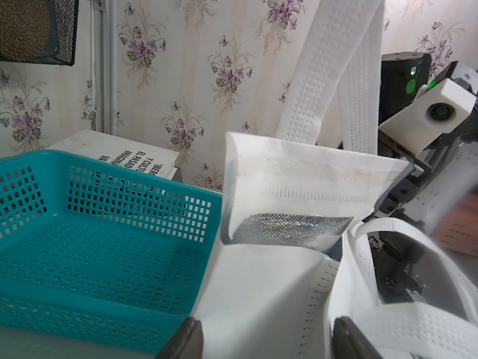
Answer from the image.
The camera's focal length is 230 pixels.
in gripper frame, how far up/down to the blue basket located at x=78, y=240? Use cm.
14.7 down
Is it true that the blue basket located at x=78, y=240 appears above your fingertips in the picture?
yes
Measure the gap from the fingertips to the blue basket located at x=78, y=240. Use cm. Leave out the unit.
43.1
